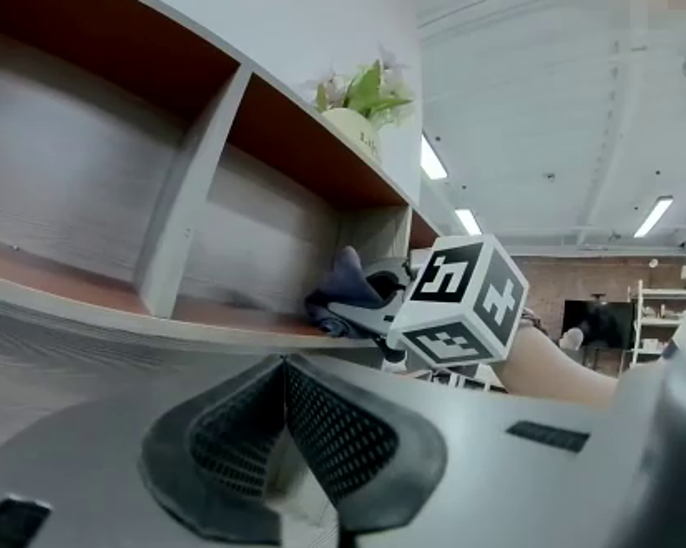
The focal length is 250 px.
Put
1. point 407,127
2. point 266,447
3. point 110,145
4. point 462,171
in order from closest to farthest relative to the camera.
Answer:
point 266,447 → point 110,145 → point 407,127 → point 462,171

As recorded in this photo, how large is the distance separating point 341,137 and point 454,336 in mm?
215

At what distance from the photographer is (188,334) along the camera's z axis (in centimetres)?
14.6

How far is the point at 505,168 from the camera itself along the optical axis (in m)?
2.53

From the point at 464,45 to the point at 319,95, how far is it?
182.8cm

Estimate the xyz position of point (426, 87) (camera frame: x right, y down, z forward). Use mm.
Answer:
(750, -1471, 1714)

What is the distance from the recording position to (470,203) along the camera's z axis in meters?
3.52

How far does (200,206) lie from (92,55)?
212 mm

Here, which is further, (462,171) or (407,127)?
(462,171)

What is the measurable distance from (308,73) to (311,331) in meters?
0.44

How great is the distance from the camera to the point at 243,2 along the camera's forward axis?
0.24 meters

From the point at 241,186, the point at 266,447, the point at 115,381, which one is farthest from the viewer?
the point at 241,186

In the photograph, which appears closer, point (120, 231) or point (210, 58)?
point (210, 58)

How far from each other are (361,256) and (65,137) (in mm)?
435

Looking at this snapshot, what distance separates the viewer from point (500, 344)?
17.0 cm

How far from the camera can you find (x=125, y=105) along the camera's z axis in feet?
0.55

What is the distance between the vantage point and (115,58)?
0.12m

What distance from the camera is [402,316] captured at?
199mm

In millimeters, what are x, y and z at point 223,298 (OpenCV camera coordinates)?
(-151, 35, 299)

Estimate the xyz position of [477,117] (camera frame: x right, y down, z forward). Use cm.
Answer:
(126.8, -132.8, 192.2)

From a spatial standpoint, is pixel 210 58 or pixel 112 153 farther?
pixel 112 153

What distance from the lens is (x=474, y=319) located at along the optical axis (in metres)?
0.16

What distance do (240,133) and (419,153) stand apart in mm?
677
